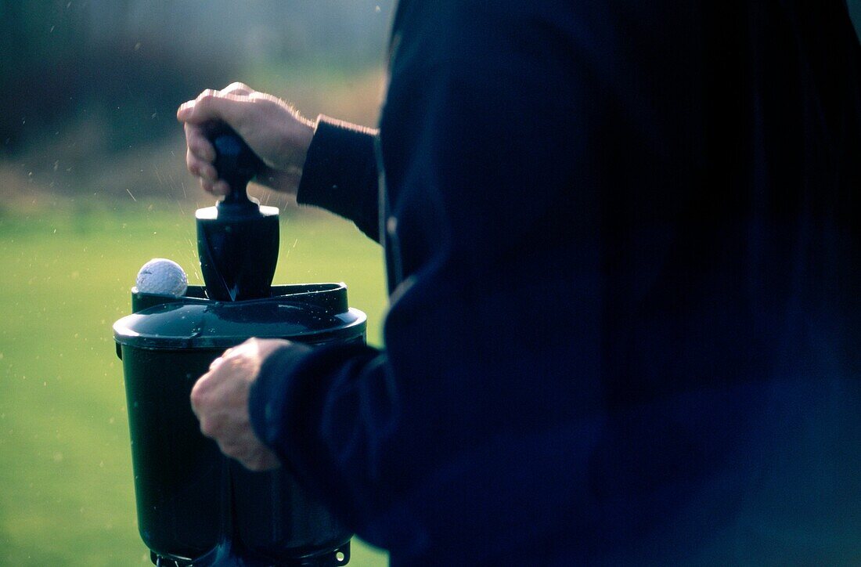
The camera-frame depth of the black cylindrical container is 104.4 cm.
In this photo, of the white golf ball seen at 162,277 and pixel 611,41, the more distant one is the white golf ball seen at 162,277.
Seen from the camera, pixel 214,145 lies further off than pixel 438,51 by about 21.7 cm.
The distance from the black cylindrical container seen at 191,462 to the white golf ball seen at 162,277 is 16.3 cm.
